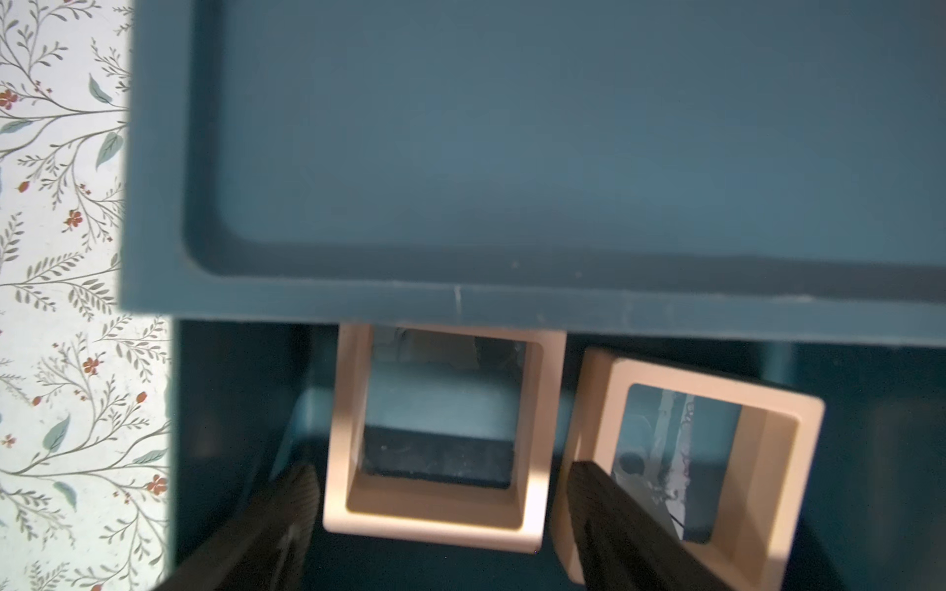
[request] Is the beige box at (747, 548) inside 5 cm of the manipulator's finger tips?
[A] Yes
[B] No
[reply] B
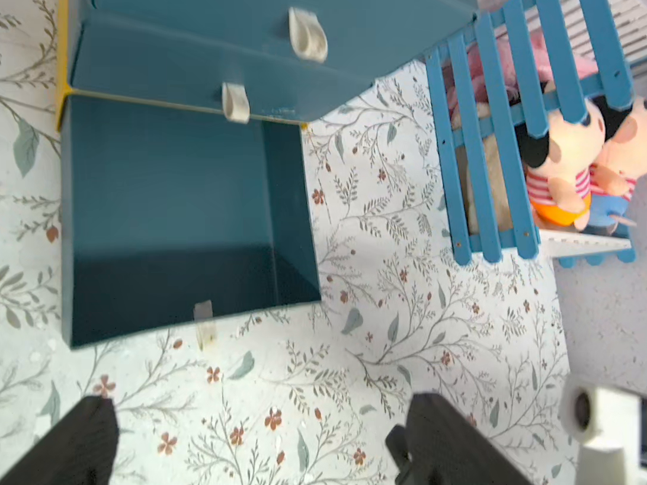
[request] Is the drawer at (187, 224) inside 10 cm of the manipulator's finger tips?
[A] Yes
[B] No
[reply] B
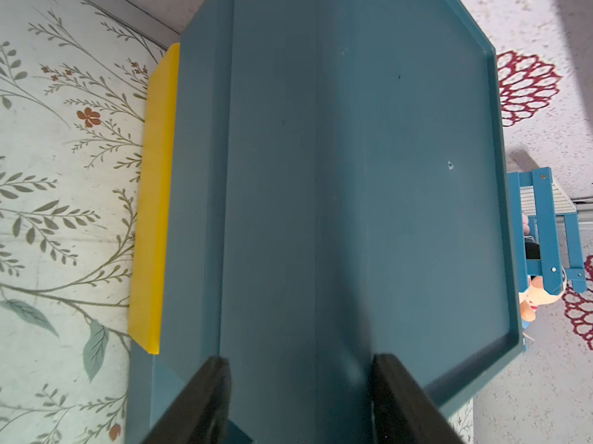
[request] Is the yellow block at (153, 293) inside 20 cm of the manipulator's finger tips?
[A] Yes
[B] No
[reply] A
